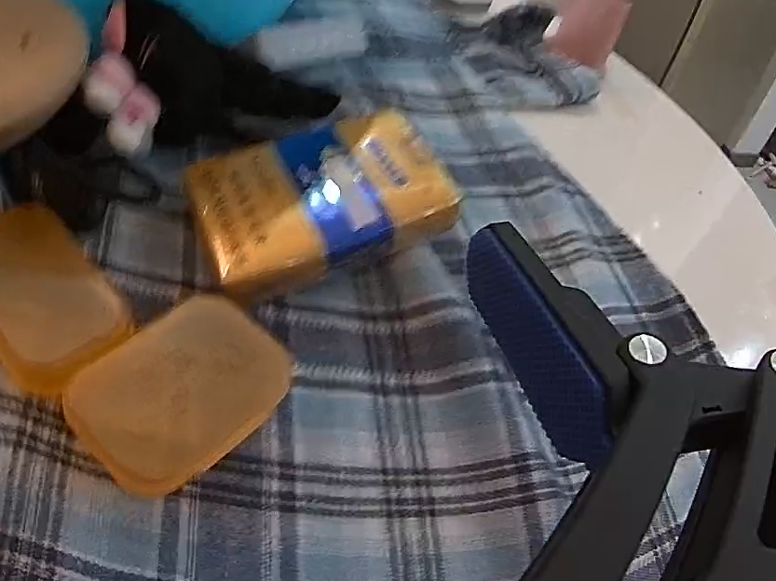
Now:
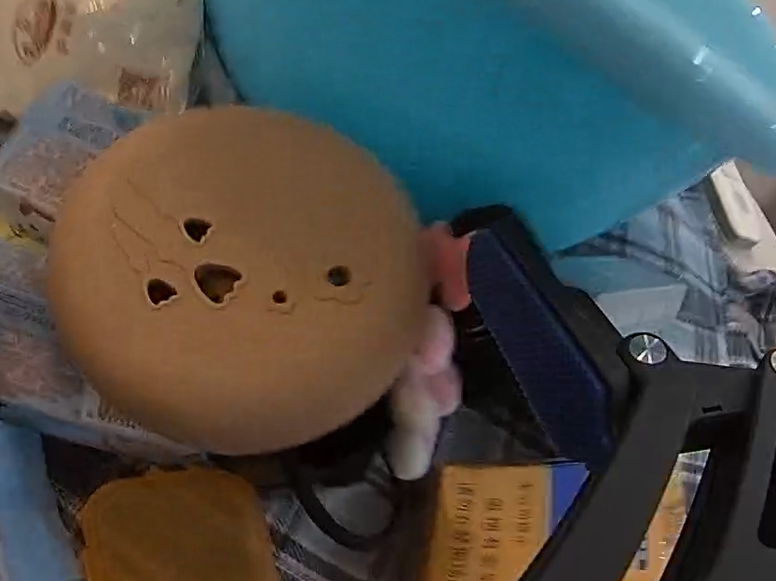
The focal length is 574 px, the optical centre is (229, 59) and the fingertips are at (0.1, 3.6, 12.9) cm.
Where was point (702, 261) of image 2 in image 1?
[410, 19]
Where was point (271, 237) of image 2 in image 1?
out of view
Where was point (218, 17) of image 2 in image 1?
out of view
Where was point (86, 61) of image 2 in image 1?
out of view
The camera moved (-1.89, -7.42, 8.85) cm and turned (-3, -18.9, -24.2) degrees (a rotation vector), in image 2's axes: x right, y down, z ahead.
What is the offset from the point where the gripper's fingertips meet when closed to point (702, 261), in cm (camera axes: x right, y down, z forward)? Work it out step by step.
Same point in image 1: (410, 19)
Lens distortion: too large to triangulate
Depth ~ 20.7 cm
Right of the camera ~ 24.6 cm
Down from the camera ~ 10.5 cm
From the fingertips = (right, down, depth) - fingertips = (24.6, 10.5, 20.7) - (0.1, 3.6, 12.9) = (24.5, 6.9, 7.8) cm
Between the fingers? no
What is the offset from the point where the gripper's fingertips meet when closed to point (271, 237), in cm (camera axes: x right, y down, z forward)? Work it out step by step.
Same point in image 1: out of view, so can't triangulate
Depth ~ 11.3 cm
Right of the camera = (x - centre x) * depth / focal length = (271 - 229) * 11.3 / 574 = 0.8 cm
Down from the camera = (y - centre y) * depth / focal length = (237 - 59) * 11.3 / 574 = 3.5 cm
From the fingertips = (right, down, depth) - fingertips = (0.8, 3.5, 11.3) - (0.1, 3.6, 12.9) = (0.7, -0.1, -1.6) cm
Between the fingers? yes
